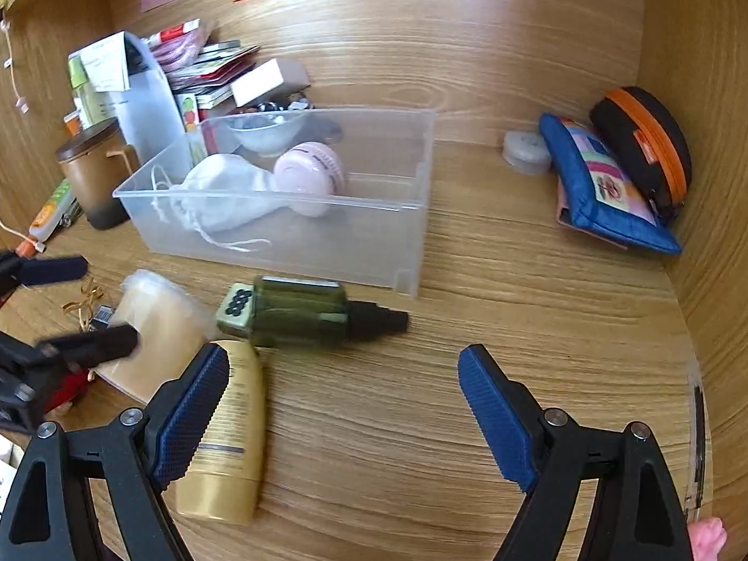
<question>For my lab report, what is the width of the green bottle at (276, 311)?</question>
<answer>36 mm</answer>
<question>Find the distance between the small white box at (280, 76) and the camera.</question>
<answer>330 mm</answer>
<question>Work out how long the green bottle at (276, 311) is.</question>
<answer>121 mm</answer>
